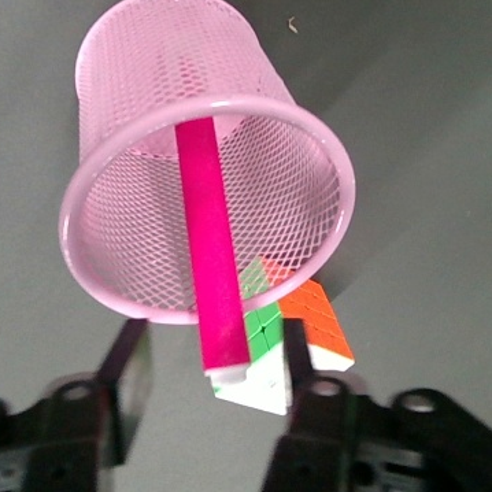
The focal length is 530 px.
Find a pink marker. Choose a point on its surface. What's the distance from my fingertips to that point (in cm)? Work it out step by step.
Where the fingertips would meet: at (216, 371), depth ~ 16.4 cm
Pink marker: at (225, 357), depth ~ 15.1 cm
Ahead = object depth - fingertip depth = 15.1 - 16.4 = -1.3 cm
Right of the fingertips ~ 0.3 cm
Down from the fingertips ~ -0.9 cm
Total distance = sqrt(ahead**2 + right**2 + down**2) = sqrt((-1.3)**2 + 0.3**2 + (-0.9)**2) = 1.6 cm
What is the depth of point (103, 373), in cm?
12.7
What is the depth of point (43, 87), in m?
0.220
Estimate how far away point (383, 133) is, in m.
0.281
